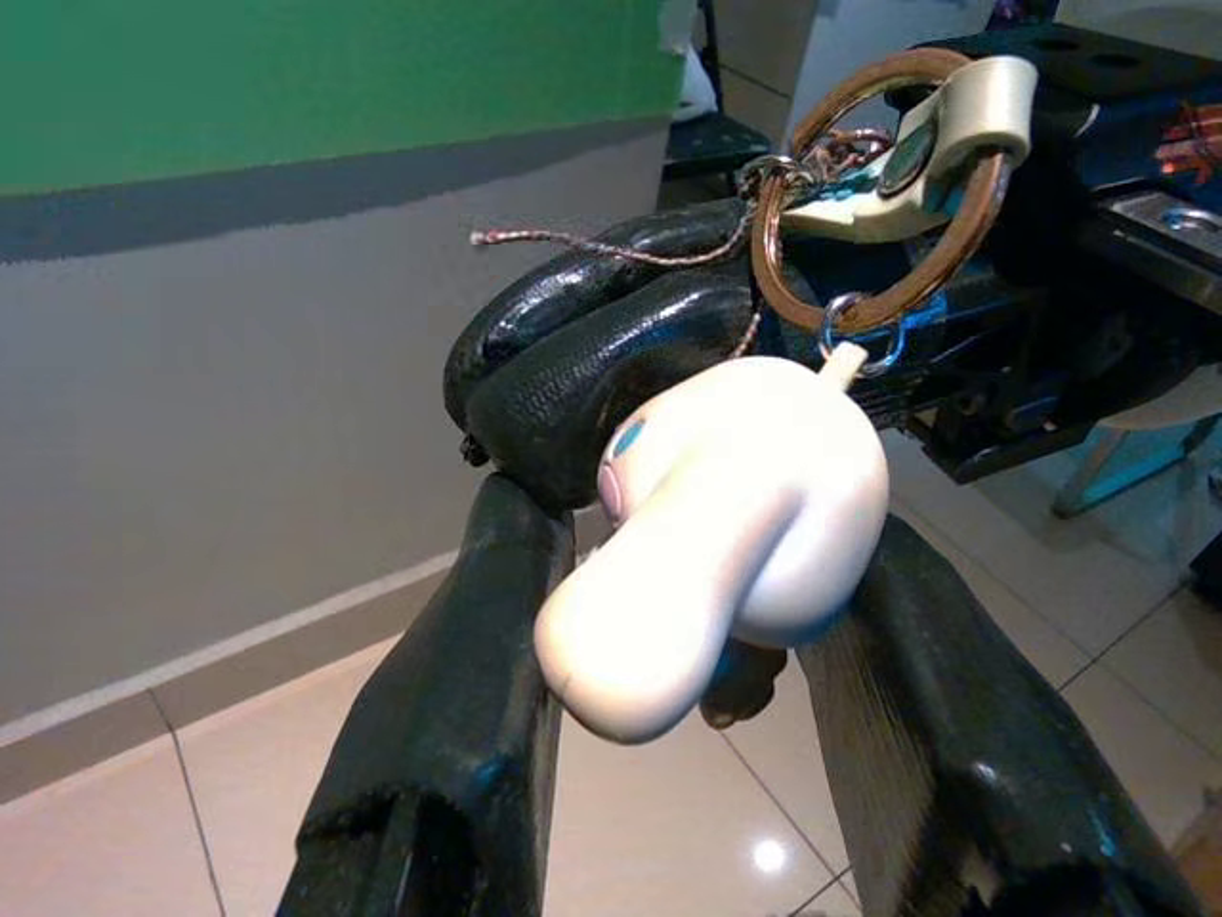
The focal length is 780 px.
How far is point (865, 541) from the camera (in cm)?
7.2
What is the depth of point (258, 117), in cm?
53.7
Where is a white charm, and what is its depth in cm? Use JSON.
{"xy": [718, 547], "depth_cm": 6.5}
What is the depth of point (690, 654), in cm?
6.1
